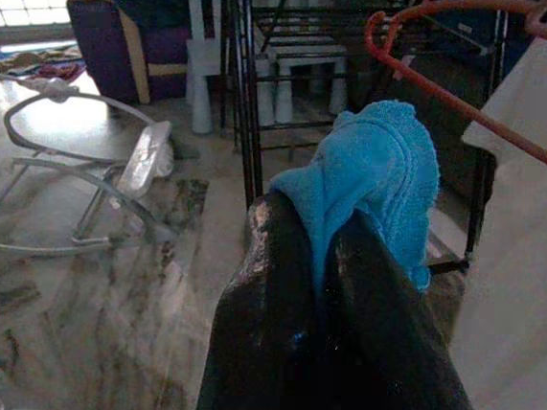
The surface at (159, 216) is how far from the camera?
~108.3 centimetres.
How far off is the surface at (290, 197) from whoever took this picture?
~8.1 centimetres.
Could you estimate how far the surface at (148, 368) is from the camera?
~76.6 centimetres.
